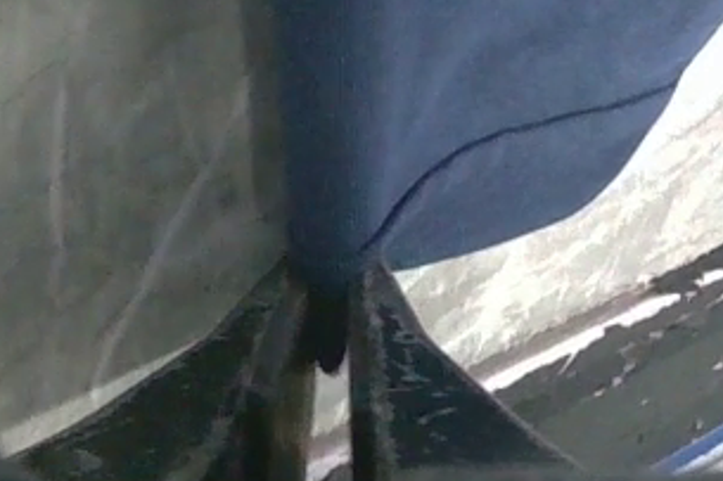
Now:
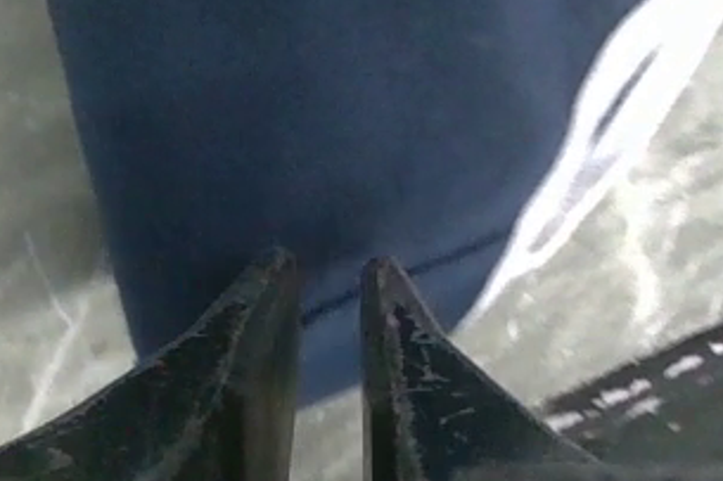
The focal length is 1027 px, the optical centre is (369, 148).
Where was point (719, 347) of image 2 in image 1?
out of view
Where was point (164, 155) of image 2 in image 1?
out of view
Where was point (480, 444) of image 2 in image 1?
on the gripper
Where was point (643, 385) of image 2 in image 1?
out of view
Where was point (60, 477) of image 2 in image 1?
on the gripper
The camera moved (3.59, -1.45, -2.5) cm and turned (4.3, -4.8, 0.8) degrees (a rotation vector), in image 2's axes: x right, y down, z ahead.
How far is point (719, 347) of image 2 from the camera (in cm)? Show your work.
Same point in image 1: out of view, so can't triangulate
Depth by eye ≈ 24.8 cm
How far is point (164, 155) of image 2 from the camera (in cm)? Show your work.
Same point in image 1: out of view, so can't triangulate
Depth by eye ≈ 15.0 cm
